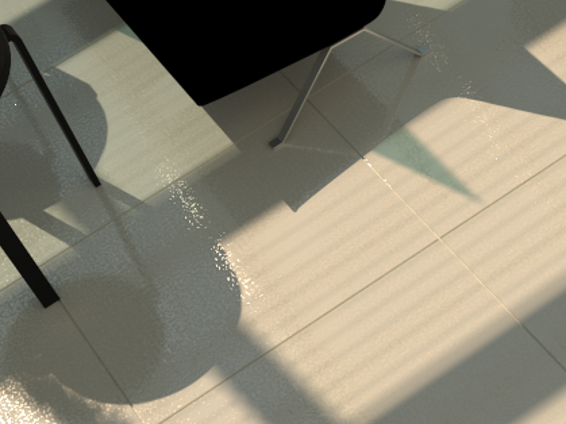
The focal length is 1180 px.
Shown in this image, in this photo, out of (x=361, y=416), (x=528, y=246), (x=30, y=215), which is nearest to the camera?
(x=361, y=416)

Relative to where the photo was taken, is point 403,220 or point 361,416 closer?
point 361,416

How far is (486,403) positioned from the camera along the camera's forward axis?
349 cm

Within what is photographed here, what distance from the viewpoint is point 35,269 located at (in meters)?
3.95

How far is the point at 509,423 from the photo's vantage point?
3.43 metres

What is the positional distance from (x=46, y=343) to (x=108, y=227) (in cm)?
49

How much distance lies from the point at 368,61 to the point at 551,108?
720 mm

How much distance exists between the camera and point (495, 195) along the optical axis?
397cm

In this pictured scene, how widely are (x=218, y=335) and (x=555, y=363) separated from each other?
1094 mm

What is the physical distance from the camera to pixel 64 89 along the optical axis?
4.71 m

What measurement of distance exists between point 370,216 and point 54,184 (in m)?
1.19

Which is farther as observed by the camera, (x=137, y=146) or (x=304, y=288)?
(x=137, y=146)

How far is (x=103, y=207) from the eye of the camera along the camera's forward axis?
170 inches

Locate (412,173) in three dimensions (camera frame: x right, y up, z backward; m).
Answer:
(0.44, 0.13, -4.10)

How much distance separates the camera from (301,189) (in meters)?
4.16

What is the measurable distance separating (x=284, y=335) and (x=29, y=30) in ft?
6.14

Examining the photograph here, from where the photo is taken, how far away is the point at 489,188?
13.1 ft

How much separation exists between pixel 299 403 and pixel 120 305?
75 centimetres

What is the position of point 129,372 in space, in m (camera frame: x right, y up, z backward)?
(-0.50, -0.52, -3.84)

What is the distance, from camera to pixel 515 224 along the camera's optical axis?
387 centimetres

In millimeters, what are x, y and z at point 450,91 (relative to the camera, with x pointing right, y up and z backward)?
(595, 418, -4294)

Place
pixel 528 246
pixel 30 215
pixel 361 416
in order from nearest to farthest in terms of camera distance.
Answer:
pixel 361 416, pixel 528 246, pixel 30 215
